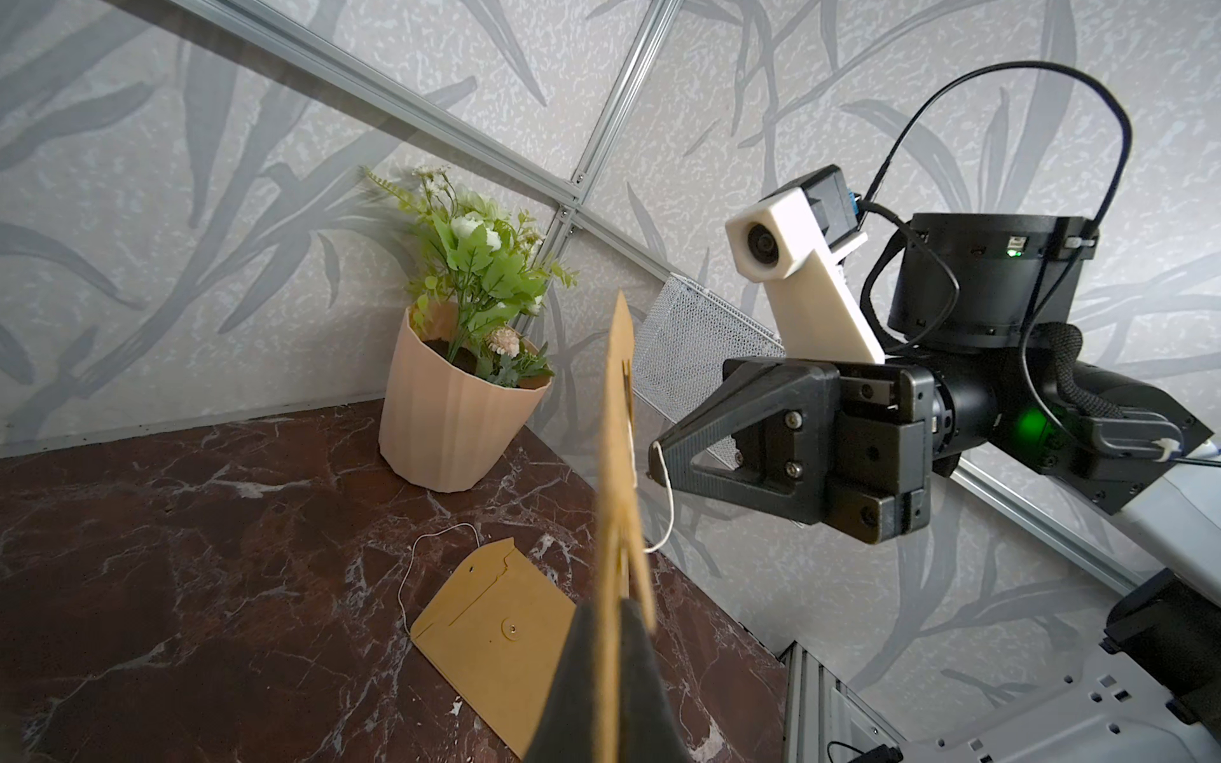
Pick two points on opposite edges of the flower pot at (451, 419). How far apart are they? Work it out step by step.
Physical span ≈ 16.3 cm
Opposite edges: (387, 382), (507, 446)
Span in the image = √((507 - 387)² + (446 - 382)²) = 136 px
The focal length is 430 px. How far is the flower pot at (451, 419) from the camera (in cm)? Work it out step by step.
Depth = focal length · physical span / span in the image = 430 · 16.3 / 136 = 51.5 cm
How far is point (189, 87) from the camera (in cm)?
35.5
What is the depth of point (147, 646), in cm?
31.0
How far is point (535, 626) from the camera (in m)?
0.485
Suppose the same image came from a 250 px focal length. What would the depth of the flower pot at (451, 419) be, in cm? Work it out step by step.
Depth = focal length · physical span / span in the image = 250 · 16.3 / 136 = 30.0 cm
